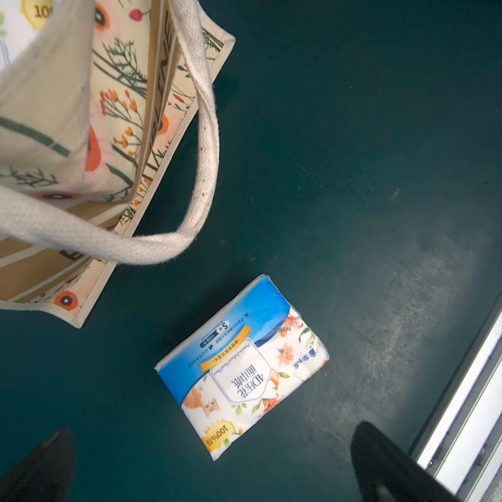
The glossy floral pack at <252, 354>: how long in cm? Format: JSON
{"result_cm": 12.4}

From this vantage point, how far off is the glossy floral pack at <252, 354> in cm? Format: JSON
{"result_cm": 23.6}

